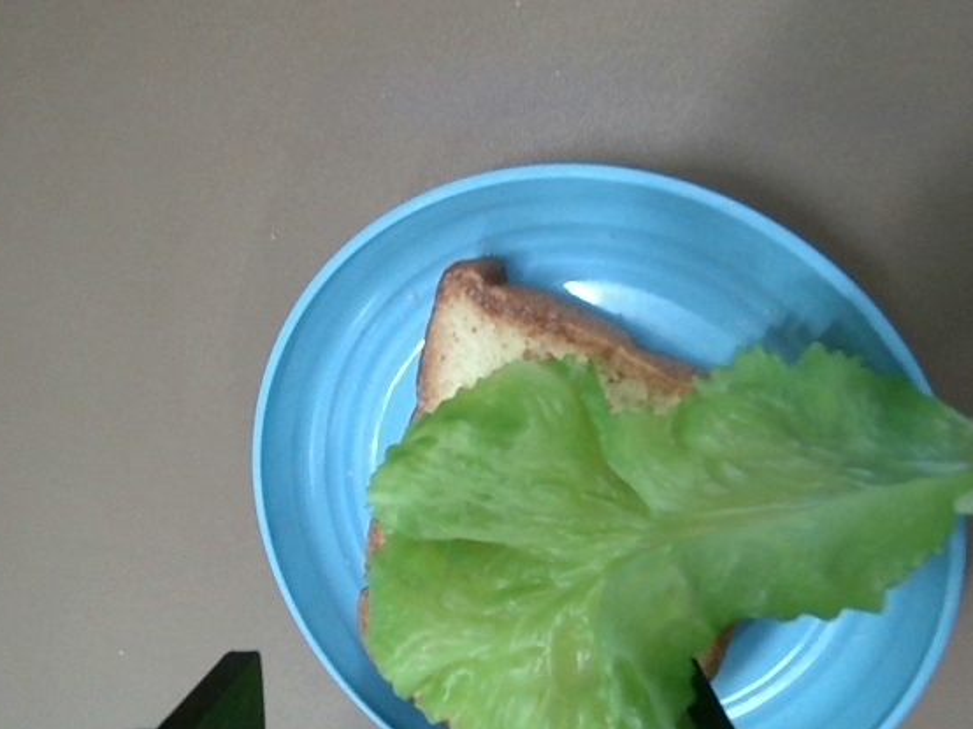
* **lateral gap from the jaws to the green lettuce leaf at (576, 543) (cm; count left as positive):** -2.3
